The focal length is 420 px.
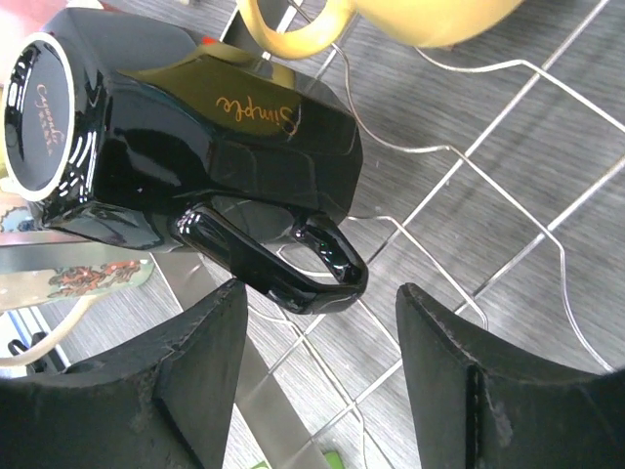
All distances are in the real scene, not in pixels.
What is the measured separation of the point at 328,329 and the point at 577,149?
16.5 centimetres

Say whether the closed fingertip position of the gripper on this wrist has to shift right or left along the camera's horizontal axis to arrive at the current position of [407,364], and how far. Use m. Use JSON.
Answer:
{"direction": "right", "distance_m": 0.026}

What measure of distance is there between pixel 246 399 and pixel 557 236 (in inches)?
6.41

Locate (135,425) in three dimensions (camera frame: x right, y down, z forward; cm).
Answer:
(-2.7, 2.9, 6.4)

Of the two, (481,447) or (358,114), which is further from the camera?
(358,114)

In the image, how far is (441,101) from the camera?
0.702 ft

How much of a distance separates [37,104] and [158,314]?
28.6 cm

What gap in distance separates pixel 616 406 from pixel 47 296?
36.2cm

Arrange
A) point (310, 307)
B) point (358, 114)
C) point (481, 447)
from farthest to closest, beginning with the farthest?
point (358, 114) → point (310, 307) → point (481, 447)

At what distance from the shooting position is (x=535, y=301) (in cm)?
18.7

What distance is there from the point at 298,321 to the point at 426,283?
9.5 cm

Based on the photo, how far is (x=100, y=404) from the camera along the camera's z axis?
55 mm

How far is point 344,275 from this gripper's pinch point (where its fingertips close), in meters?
0.022

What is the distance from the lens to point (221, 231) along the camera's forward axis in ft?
0.439

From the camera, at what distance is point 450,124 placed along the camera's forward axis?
0.212 m

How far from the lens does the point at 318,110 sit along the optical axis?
0.166 metres

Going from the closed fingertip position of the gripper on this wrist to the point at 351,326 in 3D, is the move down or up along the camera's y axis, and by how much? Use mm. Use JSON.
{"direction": "down", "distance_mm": 35}

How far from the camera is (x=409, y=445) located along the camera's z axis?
228mm

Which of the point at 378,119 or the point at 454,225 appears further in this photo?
the point at 378,119

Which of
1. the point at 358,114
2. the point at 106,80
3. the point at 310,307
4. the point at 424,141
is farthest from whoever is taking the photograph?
the point at 358,114

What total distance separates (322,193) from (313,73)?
0.124 metres

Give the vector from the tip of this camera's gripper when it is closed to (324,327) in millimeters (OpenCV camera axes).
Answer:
(5, 38, 114)

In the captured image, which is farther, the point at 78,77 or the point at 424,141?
the point at 424,141

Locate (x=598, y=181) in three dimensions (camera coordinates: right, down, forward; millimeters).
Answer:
(117, -22, 168)

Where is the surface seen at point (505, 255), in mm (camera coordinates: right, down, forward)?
(91, 10, 195)

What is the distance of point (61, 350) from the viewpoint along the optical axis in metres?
0.513

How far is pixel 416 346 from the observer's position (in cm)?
11.4
